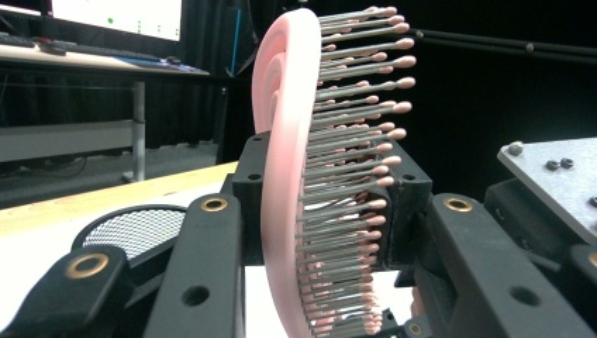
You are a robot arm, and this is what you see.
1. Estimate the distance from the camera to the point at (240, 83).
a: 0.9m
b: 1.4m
b
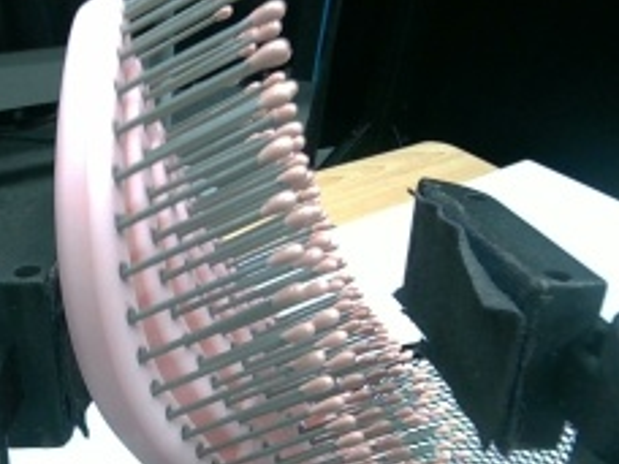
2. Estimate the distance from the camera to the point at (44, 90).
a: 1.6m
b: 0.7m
a
